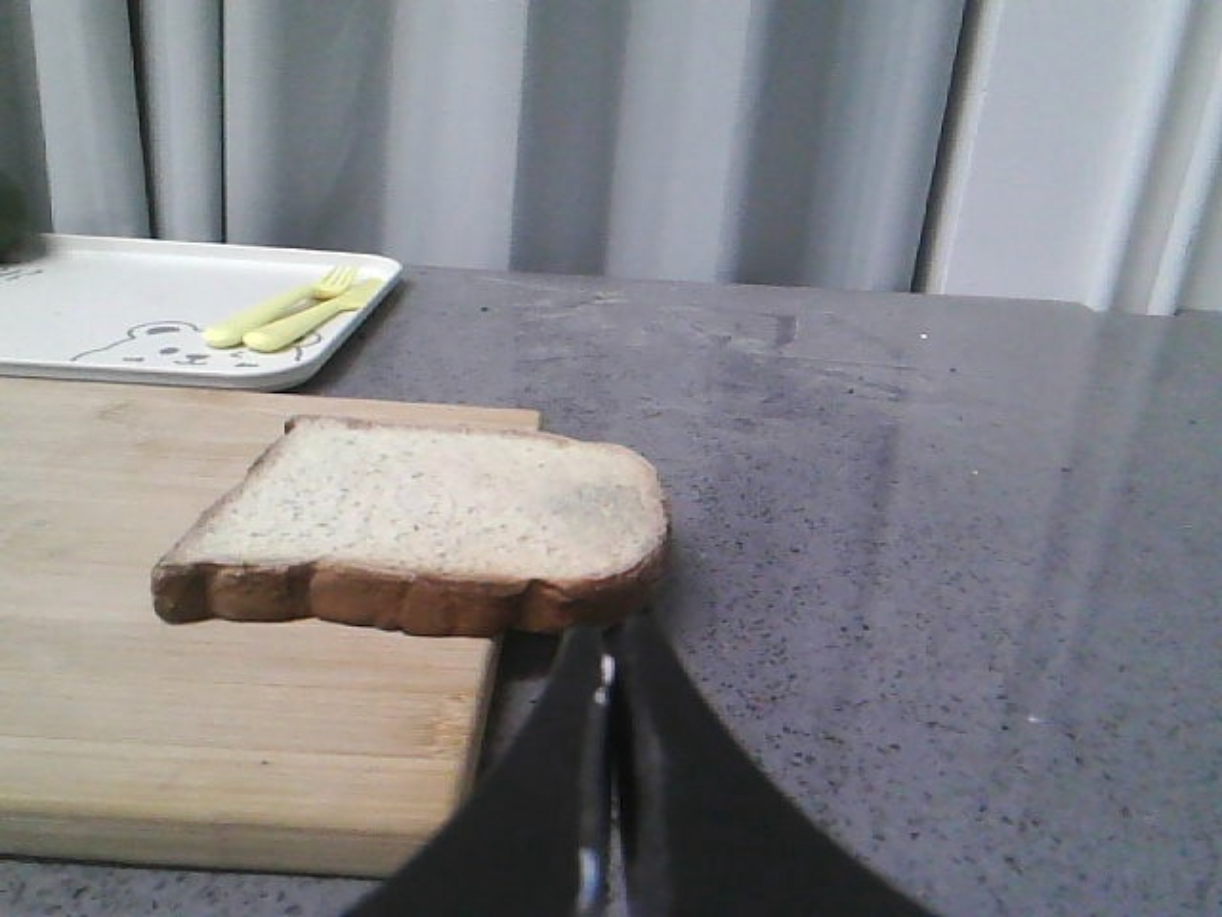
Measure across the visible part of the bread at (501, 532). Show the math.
Actual size ≈ 13.6 cm
Edges: (202, 517), (665, 541)
Size in the image = sqrt((665 - 202)^2 + (541 - 517)^2) = 464 px
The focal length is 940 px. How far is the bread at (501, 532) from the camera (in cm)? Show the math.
Depth = focal length * actual size / size in the image = 940 * 13.6 / 464 = 27.6 cm
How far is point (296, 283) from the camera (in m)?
0.635
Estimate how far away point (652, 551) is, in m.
0.278
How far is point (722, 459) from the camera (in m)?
0.418
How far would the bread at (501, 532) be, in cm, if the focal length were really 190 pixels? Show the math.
Depth = focal length * actual size / size in the image = 190 * 13.6 / 464 = 5.6 cm
